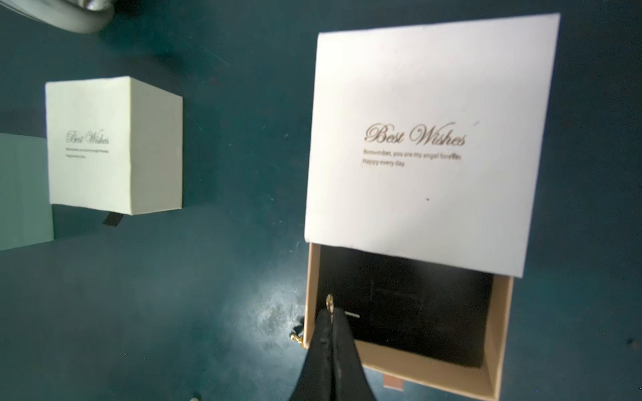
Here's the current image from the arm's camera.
Let me know whether the jewelry box at [427, 139] is farther from the camera than 1.7 in. Return a boolean. True
I need to know: is the spot at pixel [151, 343] nearer the camera than the spot at pixel [299, 282] is? Return a boolean. False
Of the spot at pixel [96, 245] and the spot at pixel [260, 109], which one is farther from the camera? The spot at pixel [96, 245]
Let me know the depth of the spot at pixel [362, 58]. Give it in inches. Around 4.0 in
What's the depth to the spot at pixel [574, 101]? Give it in inches. Around 4.4 in
